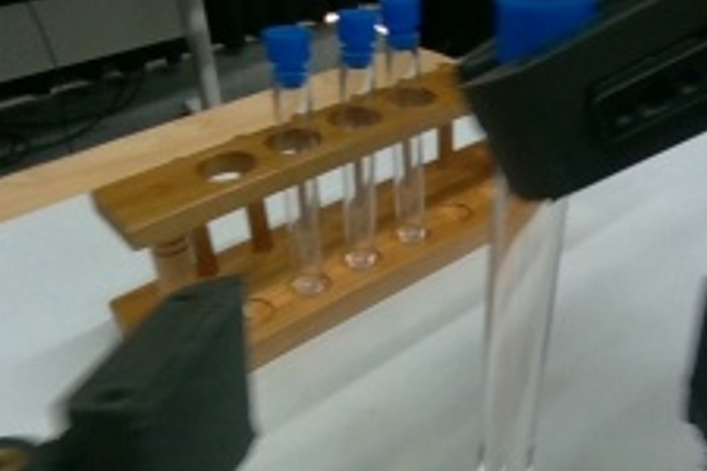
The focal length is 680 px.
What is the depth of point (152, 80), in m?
2.117
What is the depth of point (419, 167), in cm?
31.5
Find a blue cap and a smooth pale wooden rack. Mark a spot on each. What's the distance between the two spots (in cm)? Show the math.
Blue cap: pixel (545, 14), depth ≈ 11.0 cm
Smooth pale wooden rack: pixel (161, 205), depth ≈ 23.0 cm
Gap in the image plane ≈ 10.6 cm
Depth gap = 23.0 − 11.0 = 12.0 cm
Distance = √(gap in the image plane² + depth gap²) = √(10.6² + 12.0²) = 16.0 cm
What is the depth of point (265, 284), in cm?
31.0
